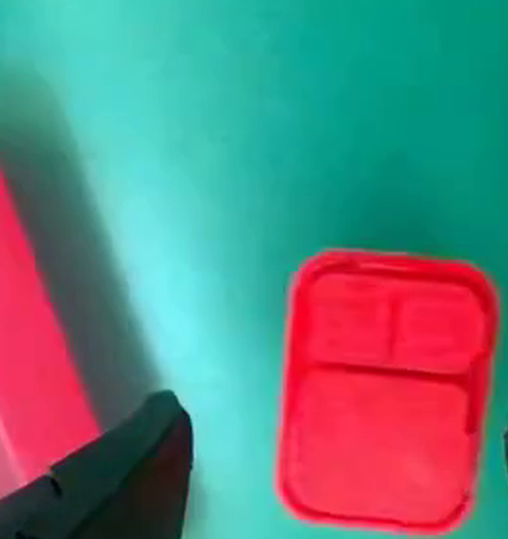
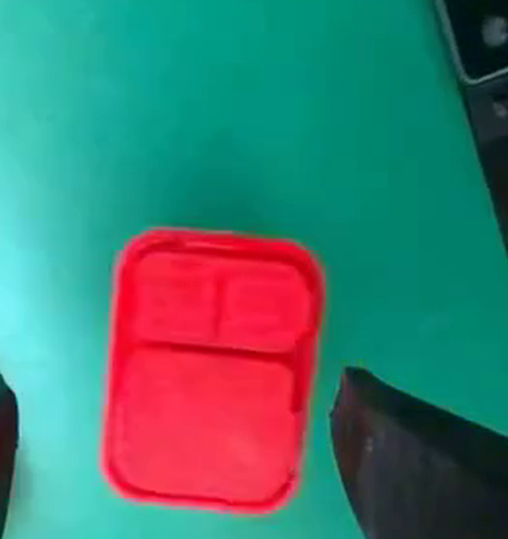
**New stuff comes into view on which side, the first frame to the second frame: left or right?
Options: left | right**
right

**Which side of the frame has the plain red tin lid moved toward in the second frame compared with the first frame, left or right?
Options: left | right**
left

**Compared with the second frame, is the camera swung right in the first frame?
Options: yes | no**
no

